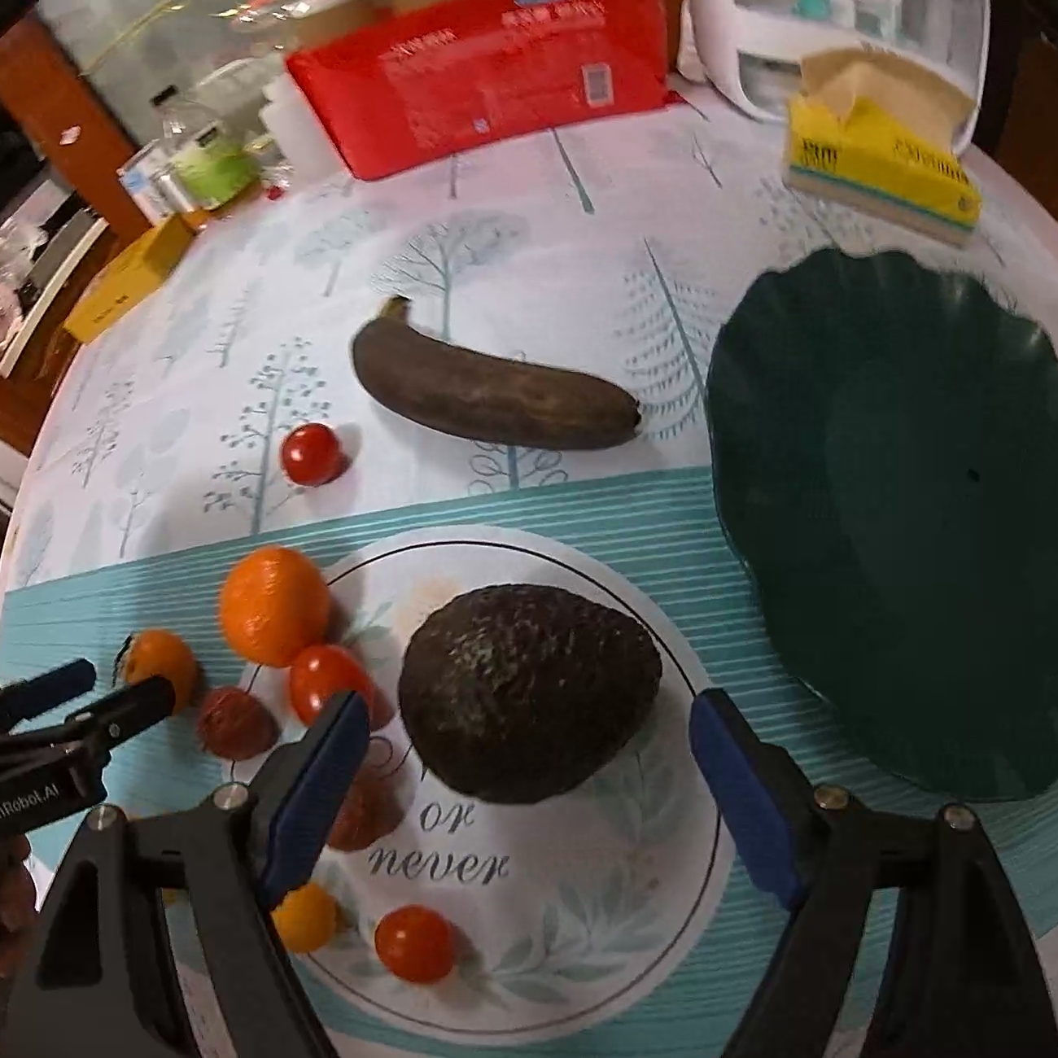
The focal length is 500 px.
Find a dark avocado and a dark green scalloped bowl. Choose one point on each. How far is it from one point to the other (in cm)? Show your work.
Dark avocado: pixel (525, 684), depth ≈ 10.9 cm
Dark green scalloped bowl: pixel (927, 501), depth ≈ 14.1 cm
Gap across the image ≈ 15.7 cm
Depth gap = 14.1 - 10.9 = 3.2 cm
Distance = √(gap across the image² + depth gap²) = √(15.7² + 3.2²) = 16.0 cm
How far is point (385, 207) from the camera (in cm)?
28.6
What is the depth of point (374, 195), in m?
0.30
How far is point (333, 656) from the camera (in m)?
0.15
